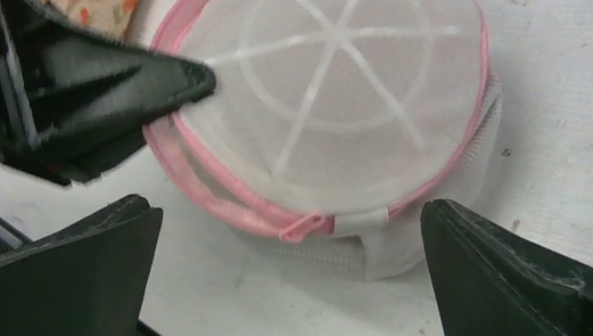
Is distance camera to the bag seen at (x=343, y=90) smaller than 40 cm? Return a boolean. True
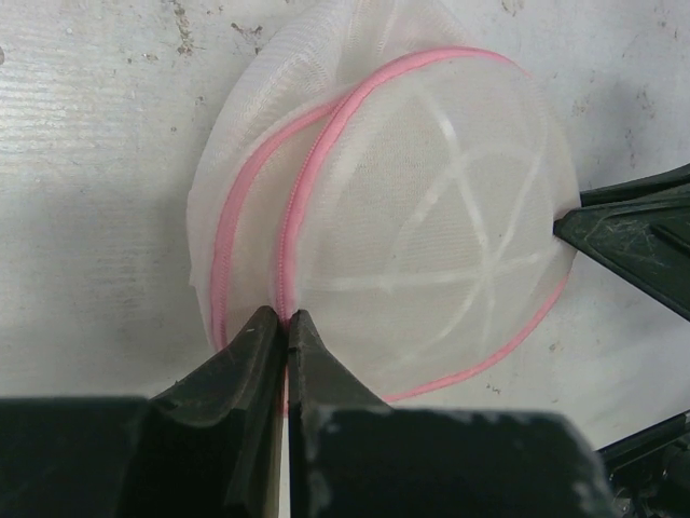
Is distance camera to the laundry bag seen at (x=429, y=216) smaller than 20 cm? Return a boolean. True
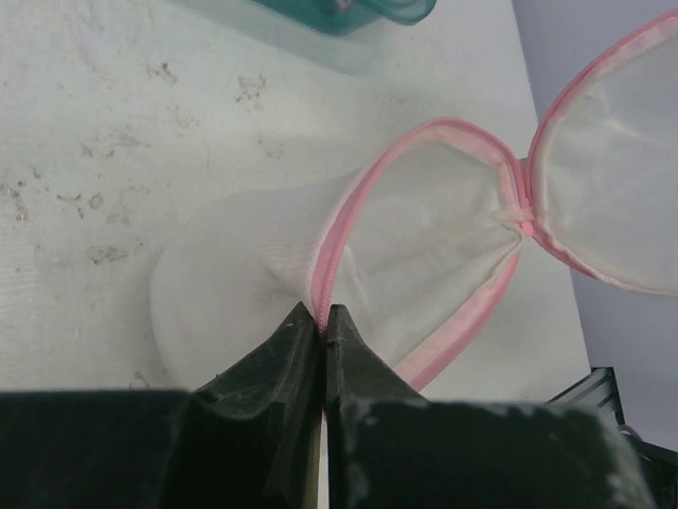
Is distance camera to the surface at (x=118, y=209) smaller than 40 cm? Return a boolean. True
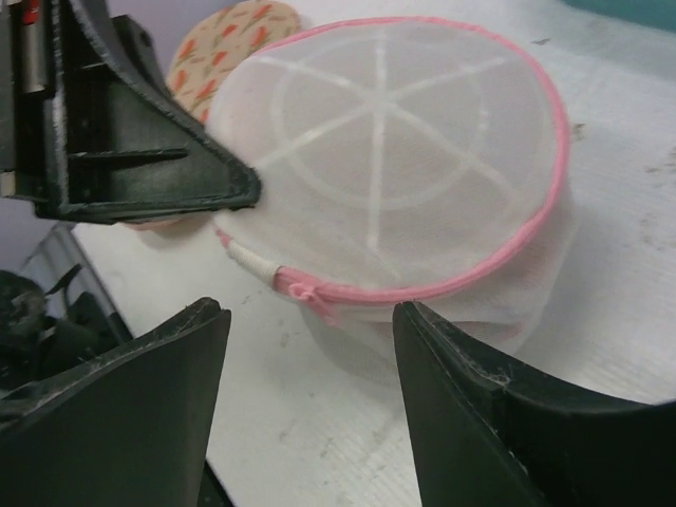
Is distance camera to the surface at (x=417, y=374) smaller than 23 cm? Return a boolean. True
